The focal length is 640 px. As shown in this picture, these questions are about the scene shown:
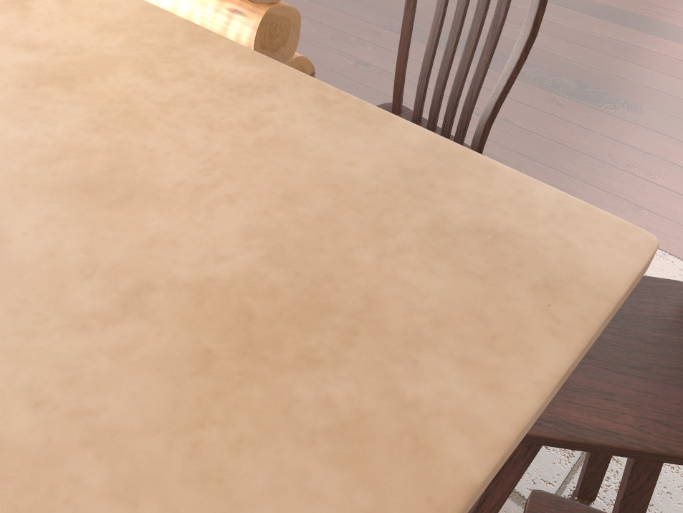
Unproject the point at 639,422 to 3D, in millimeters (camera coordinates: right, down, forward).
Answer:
(482, 267, 1033)

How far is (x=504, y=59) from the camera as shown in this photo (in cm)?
358

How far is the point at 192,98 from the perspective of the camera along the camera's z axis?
3.20 feet

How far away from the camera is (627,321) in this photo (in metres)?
1.18

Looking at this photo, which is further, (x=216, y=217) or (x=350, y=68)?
(x=350, y=68)

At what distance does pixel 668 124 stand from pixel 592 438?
2593 millimetres

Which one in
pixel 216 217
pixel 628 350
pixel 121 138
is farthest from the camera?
pixel 628 350

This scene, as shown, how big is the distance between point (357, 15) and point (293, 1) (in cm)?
46

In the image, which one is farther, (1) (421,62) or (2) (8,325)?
(1) (421,62)

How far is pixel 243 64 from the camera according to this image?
41.2 inches

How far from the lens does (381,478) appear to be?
0.55 meters

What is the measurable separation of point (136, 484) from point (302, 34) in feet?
11.8

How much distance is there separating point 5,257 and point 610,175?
266 cm

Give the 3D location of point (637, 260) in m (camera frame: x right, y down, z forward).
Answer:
(0.34, 0.00, 0.73)

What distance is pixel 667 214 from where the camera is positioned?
8.71ft

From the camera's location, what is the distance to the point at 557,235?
0.76 meters

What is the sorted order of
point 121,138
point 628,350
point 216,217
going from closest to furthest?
point 216,217 → point 121,138 → point 628,350

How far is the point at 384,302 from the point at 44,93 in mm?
668

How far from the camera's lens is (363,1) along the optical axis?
412 centimetres

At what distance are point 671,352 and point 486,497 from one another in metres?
0.48

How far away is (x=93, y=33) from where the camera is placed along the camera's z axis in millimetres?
1131

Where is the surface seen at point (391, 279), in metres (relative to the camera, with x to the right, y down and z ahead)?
(0.06, 0.03, 0.71)

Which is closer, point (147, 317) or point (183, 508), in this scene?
point (183, 508)
